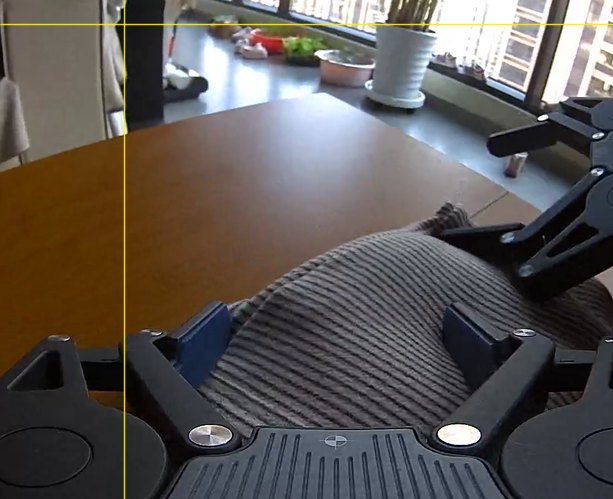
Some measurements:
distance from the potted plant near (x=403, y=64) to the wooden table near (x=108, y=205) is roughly 183 centimeters
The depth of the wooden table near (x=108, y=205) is 27 centimeters.
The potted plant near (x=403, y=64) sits 180 centimeters from the camera.
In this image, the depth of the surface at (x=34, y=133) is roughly 77 centimeters.
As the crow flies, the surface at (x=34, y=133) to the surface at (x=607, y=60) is 215 centimeters.
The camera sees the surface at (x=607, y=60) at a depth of 141 centimeters.
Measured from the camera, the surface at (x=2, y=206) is 26 centimeters away.
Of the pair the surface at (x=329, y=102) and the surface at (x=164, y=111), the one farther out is the surface at (x=164, y=111).
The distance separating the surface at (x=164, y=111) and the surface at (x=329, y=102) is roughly 127 centimeters.
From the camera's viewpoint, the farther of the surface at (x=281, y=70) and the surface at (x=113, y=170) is the surface at (x=281, y=70).
